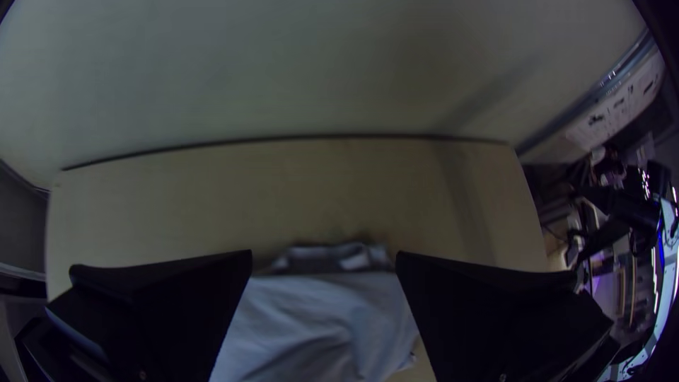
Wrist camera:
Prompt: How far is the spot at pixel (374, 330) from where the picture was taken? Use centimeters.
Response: 33.3 centimeters or so.

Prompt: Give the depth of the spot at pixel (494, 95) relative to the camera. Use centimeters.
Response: 39.4 centimeters from the camera.

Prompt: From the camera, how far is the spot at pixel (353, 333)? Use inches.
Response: Somewhere near 12.7 inches.

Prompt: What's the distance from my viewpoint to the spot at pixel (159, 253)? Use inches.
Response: That's 11.3 inches.

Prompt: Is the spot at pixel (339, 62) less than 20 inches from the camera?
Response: yes

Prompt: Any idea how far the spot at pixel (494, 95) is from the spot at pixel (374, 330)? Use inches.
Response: My estimate is 20.1 inches.

